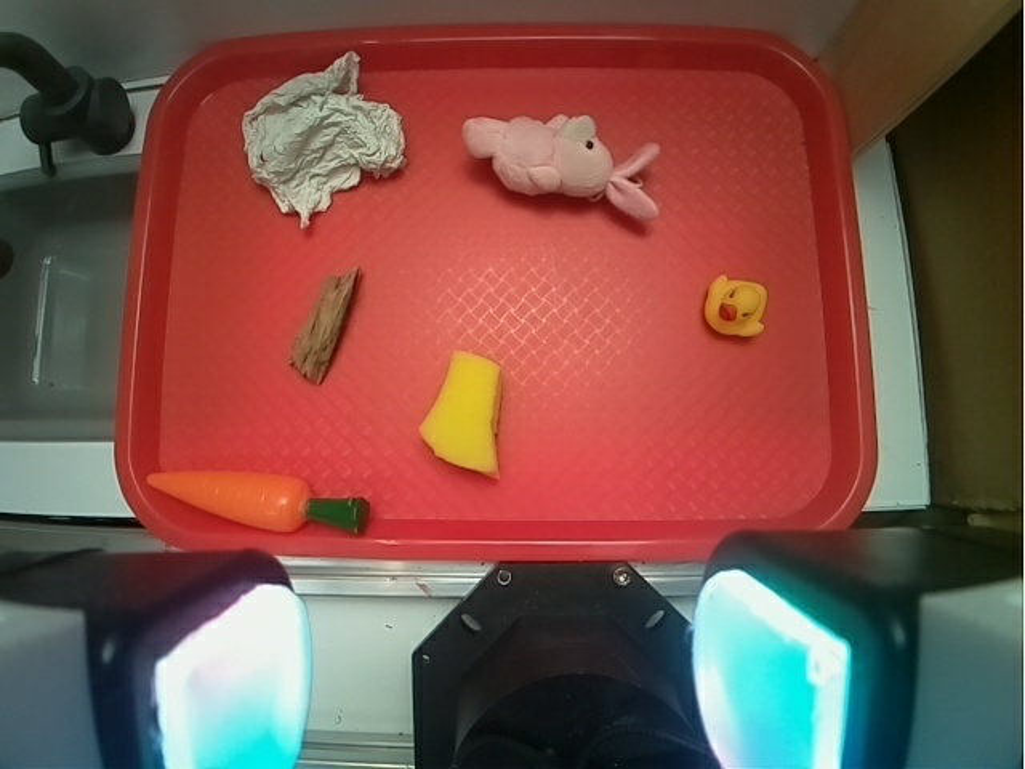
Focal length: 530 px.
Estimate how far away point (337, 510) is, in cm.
27.6
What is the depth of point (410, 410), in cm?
29.3
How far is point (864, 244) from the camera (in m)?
0.291
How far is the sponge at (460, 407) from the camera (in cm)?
27.0
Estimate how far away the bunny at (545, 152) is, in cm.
28.4
